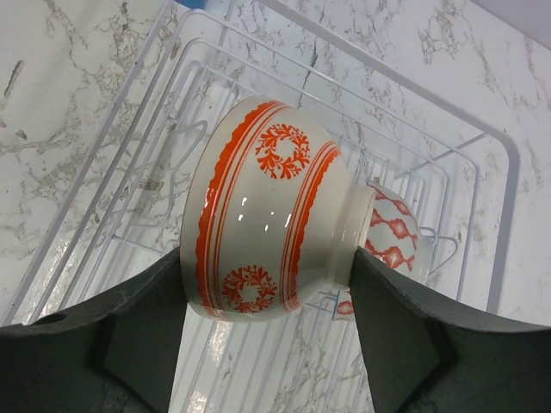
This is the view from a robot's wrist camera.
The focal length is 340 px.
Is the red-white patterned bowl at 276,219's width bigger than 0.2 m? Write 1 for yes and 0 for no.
0
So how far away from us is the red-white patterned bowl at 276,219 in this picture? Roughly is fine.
roughly 0.12 m
